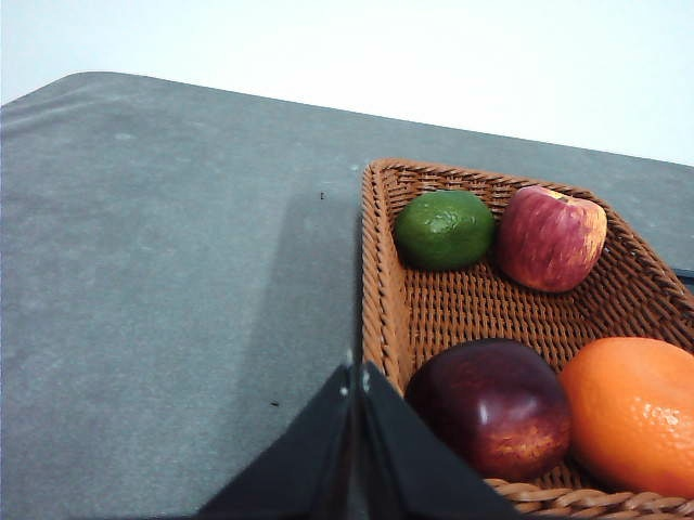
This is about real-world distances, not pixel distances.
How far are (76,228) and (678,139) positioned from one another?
77.4 centimetres

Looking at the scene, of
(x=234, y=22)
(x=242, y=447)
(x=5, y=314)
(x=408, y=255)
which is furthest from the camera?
(x=234, y=22)

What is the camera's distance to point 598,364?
22.8cm

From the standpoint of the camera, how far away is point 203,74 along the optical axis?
2.242 feet

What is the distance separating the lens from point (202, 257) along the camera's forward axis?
1.169 ft

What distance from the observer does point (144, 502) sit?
0.673 feet

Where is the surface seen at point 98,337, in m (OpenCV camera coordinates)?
(-0.147, 0.044, 0.277)

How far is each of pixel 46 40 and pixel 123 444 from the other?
659 millimetres

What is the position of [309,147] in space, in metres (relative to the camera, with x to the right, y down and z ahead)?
(-0.060, -0.130, 0.572)

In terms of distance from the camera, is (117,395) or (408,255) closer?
(117,395)

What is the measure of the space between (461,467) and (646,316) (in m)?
0.28

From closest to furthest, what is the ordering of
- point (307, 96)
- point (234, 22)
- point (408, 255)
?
point (408, 255), point (234, 22), point (307, 96)

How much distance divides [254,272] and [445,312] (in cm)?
13.7

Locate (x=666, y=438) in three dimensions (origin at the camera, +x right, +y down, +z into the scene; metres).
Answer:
(0.122, 0.071, 0.197)

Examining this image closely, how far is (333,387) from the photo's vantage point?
0.11m

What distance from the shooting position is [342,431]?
9.3 centimetres

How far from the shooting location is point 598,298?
0.35 meters

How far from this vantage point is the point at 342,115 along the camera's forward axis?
27.54 inches

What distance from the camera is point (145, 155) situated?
48.2 centimetres

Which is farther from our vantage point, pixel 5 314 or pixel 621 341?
pixel 5 314

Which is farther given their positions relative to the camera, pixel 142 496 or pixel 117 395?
pixel 117 395

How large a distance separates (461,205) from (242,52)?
0.46m

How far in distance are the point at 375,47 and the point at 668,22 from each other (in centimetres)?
37.8
